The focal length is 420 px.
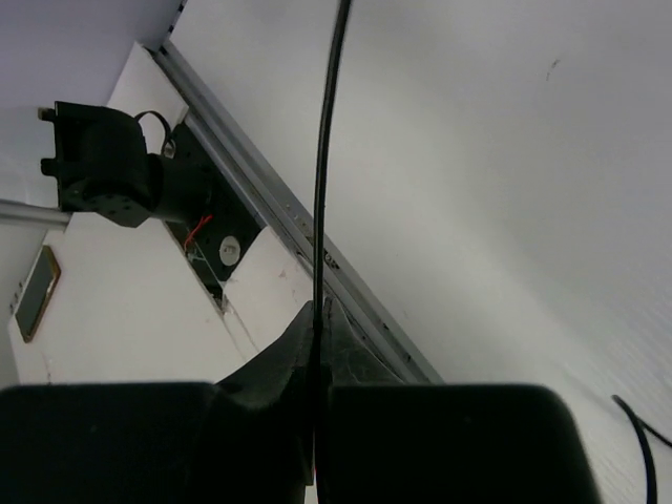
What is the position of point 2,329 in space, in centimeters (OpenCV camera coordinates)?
(-65.8, 14.6, 80.4)

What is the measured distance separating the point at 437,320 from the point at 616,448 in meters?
0.117

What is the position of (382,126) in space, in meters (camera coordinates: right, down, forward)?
(0.034, -0.098, 0.317)

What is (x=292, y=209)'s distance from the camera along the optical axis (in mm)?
369

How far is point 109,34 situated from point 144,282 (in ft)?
1.089

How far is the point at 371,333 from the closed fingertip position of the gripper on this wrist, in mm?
167

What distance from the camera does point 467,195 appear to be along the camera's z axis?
0.273 meters

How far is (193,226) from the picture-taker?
435 millimetres

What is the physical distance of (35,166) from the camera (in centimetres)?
30.8

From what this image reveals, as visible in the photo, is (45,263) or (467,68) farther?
(45,263)

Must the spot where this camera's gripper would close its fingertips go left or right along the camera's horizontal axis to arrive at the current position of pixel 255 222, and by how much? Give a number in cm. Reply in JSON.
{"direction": "left", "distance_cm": 7.2}

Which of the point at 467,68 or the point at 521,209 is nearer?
the point at 521,209

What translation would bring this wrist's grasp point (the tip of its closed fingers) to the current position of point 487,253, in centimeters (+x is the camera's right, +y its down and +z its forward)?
(10.0, -2.0, 11.3)

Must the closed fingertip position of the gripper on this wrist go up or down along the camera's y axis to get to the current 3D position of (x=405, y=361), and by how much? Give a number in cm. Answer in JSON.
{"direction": "down", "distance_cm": 5.6}

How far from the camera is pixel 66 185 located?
312 millimetres

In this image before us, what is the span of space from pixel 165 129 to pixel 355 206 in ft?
0.980

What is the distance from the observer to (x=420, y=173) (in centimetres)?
29.5

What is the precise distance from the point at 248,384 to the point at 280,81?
36.8cm

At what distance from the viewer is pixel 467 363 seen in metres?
0.265

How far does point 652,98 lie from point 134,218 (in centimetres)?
38.7

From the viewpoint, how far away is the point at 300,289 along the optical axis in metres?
0.351

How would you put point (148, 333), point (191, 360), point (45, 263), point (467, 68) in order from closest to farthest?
1. point (467, 68)
2. point (191, 360)
3. point (148, 333)
4. point (45, 263)

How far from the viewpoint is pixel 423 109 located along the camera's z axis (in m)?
0.297

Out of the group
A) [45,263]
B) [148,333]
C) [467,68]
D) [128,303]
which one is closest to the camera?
[467,68]

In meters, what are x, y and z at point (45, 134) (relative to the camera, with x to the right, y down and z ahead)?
(-0.222, -0.091, 0.311)

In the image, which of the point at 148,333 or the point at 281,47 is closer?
the point at 281,47

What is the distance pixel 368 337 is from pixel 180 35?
17.40 inches
